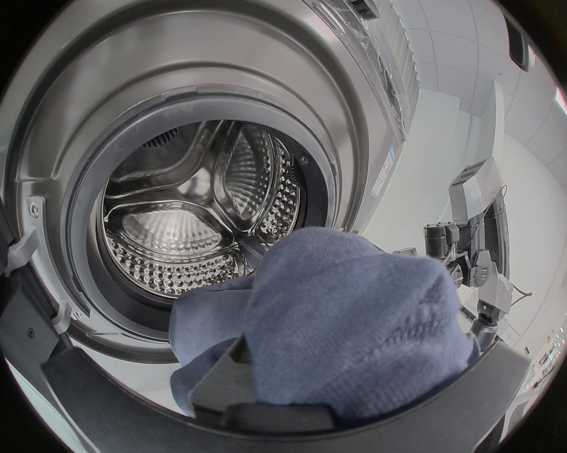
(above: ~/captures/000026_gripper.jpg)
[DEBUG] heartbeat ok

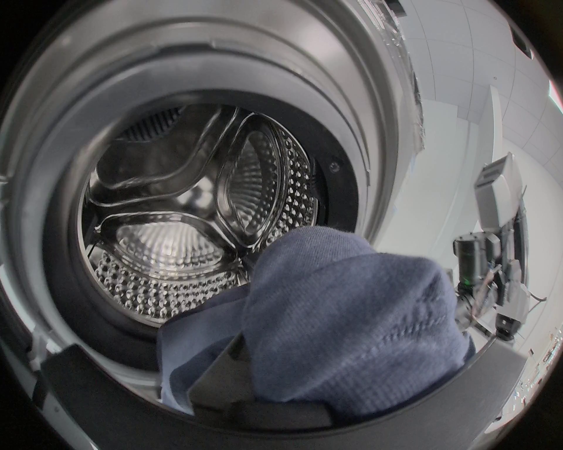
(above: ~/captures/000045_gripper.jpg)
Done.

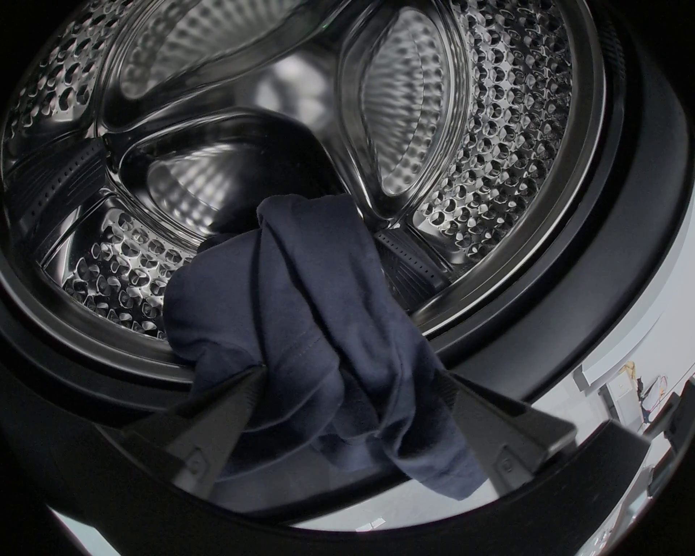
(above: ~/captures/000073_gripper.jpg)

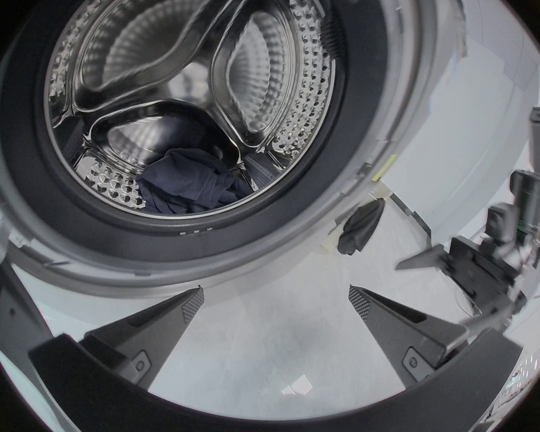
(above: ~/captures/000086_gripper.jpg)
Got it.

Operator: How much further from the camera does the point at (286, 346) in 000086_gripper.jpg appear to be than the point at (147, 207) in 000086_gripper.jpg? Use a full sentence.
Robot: Along the optical axis, the point at (286, 346) in 000086_gripper.jpg is offset behind the point at (147, 207) in 000086_gripper.jpg by 12.0cm.
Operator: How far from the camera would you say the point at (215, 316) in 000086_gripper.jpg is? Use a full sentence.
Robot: The point at (215, 316) in 000086_gripper.jpg lies at roughly 39.2cm from the camera.
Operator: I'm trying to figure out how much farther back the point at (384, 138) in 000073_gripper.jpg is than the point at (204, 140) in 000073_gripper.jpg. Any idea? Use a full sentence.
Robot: From the viewpoint, the point at (384, 138) in 000073_gripper.jpg is farther than the point at (204, 140) in 000073_gripper.jpg by approximately 6.6cm.
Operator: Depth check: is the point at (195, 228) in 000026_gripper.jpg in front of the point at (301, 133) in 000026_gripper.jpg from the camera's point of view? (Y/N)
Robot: N.
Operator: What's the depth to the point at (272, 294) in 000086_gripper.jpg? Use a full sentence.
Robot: Measured from the camera, the point at (272, 294) in 000086_gripper.jpg is 49.8cm away.
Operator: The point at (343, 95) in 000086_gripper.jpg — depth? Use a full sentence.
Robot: The distance from the camera to the point at (343, 95) in 000086_gripper.jpg is 12.9cm.
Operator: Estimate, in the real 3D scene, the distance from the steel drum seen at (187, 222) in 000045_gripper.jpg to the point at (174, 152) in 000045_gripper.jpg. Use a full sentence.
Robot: The estimated distance from the point at (174, 152) in 000045_gripper.jpg to the steel drum seen at (187, 222) in 000045_gripper.jpg is 16.4cm.
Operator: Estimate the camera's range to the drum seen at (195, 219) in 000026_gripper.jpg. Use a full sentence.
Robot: From where the picture was taken, the drum seen at (195, 219) in 000026_gripper.jpg is about 40.0cm away.
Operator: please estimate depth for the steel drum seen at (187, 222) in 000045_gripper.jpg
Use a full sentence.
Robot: Along the camera's viewing axis, the steel drum seen at (187, 222) in 000045_gripper.jpg is 33.3cm out.
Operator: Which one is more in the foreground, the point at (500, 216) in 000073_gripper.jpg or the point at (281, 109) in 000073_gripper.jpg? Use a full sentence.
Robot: Of the point at (500, 216) in 000073_gripper.jpg and the point at (281, 109) in 000073_gripper.jpg, nearest the camera position is the point at (281, 109) in 000073_gripper.jpg.
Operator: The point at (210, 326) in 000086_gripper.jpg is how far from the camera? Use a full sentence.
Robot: The estimated depth of the point at (210, 326) in 000086_gripper.jpg from the camera is 36.6cm.
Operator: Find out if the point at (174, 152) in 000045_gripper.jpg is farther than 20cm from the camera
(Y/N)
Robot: Y.
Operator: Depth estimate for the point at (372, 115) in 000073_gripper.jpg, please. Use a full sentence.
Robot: The point at (372, 115) in 000073_gripper.jpg has a depth from the camera of 18.9cm.
